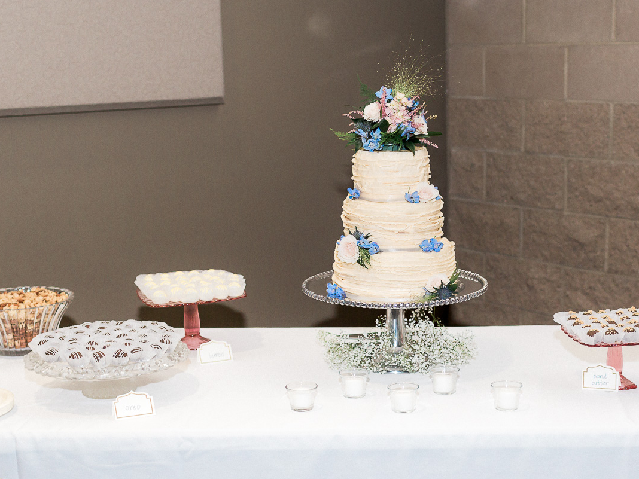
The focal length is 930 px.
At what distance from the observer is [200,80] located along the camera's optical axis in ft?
10.6

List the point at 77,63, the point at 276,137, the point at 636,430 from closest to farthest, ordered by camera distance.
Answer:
the point at 636,430
the point at 77,63
the point at 276,137

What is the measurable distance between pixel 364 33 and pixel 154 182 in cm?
105

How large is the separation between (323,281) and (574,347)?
64cm

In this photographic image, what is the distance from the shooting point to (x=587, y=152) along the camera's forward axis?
352 cm

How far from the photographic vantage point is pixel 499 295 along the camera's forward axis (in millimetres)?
3937

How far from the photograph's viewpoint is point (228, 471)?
6.02 feet

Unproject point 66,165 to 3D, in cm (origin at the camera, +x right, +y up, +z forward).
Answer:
(-79, 23, 302)

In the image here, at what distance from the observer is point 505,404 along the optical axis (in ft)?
6.04

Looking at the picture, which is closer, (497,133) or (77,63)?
(77,63)

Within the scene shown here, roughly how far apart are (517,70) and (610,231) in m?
0.75

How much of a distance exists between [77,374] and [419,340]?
0.78 metres

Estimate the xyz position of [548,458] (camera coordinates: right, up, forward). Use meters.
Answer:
(0.44, -0.42, 1.76)

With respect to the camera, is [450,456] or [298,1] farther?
[298,1]

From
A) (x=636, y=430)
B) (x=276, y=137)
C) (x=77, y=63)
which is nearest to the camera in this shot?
(x=636, y=430)

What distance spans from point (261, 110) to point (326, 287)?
140 cm

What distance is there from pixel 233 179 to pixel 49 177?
2.18ft

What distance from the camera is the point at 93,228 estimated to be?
309 centimetres

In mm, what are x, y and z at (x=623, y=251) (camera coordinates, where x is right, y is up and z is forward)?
(1147, -44, 3447)

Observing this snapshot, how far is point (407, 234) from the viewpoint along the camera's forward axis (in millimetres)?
2011

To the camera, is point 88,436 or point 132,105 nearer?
point 88,436

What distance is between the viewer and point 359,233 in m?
2.03

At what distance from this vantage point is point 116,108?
3072 mm
